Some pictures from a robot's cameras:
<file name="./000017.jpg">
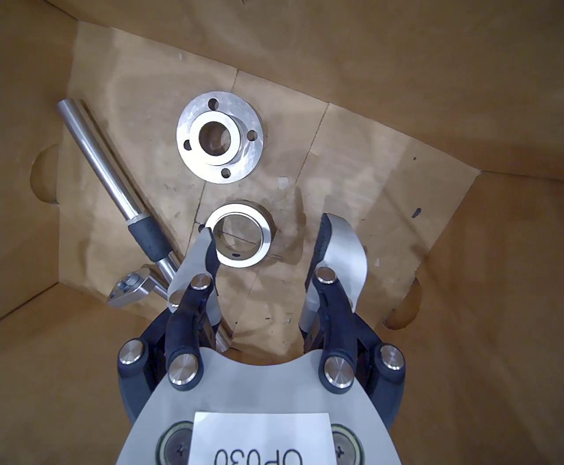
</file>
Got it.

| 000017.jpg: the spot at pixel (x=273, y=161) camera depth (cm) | 48.5 |
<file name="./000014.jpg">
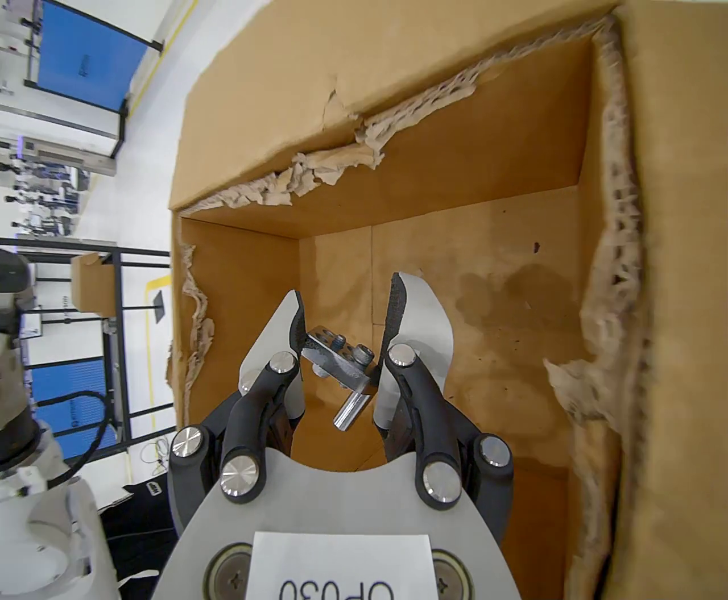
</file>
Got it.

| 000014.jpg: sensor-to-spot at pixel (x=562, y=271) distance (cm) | 19.4 |
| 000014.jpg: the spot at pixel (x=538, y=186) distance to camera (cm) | 19.5 |
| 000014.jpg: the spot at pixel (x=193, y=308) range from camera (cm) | 25.5 |
